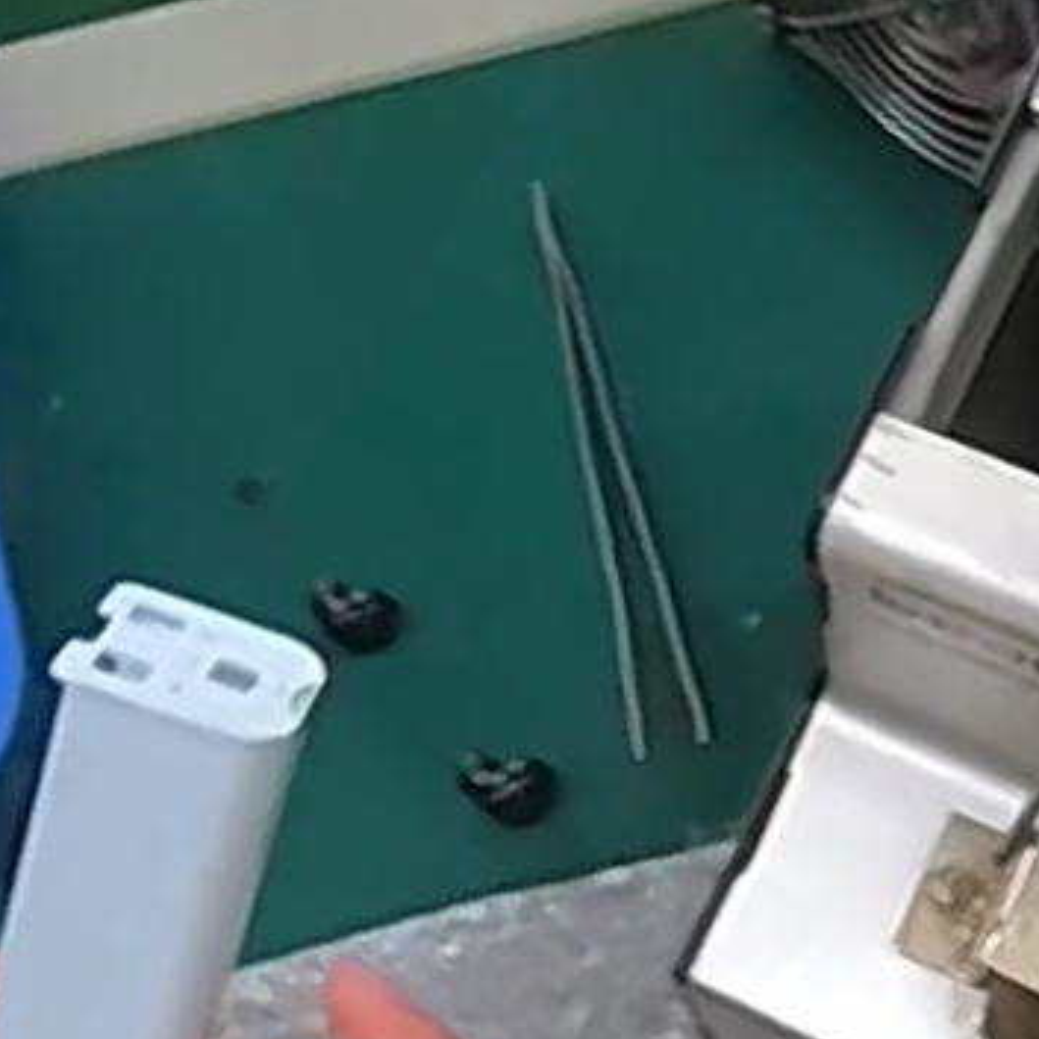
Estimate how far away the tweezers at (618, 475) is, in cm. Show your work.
Edge pixels: (539, 181), (650, 752)
Actual size across the line of sight ≈ 13.3 cm
Apparent size = √((650 − 539)² + (752 − 181)²) = 582 px
Focal length ≈ 2040 px
Distance from the camera = focal length × actual size / apparent size = 2040 × 13.3 / 582 = 46.6 cm
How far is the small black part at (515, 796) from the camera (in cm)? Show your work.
Edge pixels: (457, 788), (563, 789)
Actual size across the line of sight ≈ 2.2 cm
Apparent size = √((563 − 457)² + (789 − 788)²) = 106 px
Distance from the camera = focal length × actual size / apparent size = 2040 × 2.2 / 106 = 42.3 cm
